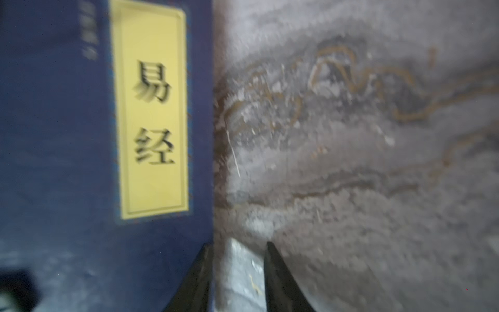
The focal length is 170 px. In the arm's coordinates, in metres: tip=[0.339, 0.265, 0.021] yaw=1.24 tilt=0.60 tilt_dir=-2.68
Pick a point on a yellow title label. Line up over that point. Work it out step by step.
Yellow title label: pixel (148, 27)
Where the gripper would land: (248, 245)
Error right in the image ≈ -0.032 m
Error up in the image ≈ 0.103 m
Image right, in the arm's axes = (cos(yaw), sin(yaw)) = (cos(1.24), sin(1.24)) = (0.325, 0.946)
Image up, in the arm's axes = (-sin(yaw), cos(yaw)) = (-0.946, 0.325)
Move = error right × image right + error up × image up = -0.032 × (0.325, 0.946) + 0.103 × (-0.946, 0.325) = (-0.108, 0.003) m
Target = tip + move = (0.339, 0.265) + (-0.108, 0.003) = (0.231, 0.268) m
Distance to move = √((-0.108)² + 0.003²) = 0.108 m
Lined up before moving (within 0.02 m)? 0.108 ≥ 0.02, so no
